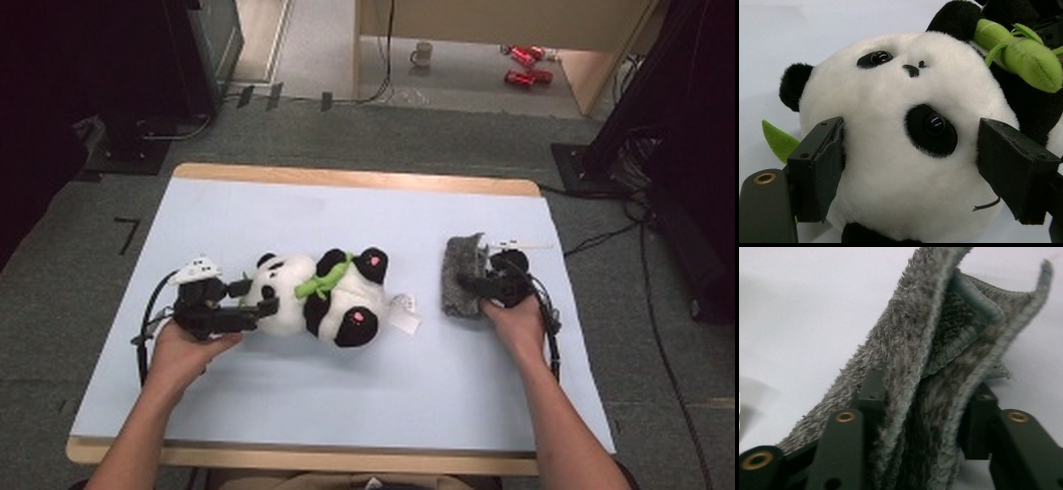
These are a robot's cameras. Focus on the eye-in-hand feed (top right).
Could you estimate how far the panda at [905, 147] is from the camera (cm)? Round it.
About 11 centimetres.

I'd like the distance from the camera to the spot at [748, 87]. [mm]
Depth: 190 millimetres.

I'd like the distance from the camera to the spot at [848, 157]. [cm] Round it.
I'd say 11 centimetres.

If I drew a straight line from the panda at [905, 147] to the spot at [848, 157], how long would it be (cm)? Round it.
Around 3 centimetres.

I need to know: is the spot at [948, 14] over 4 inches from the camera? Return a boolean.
true

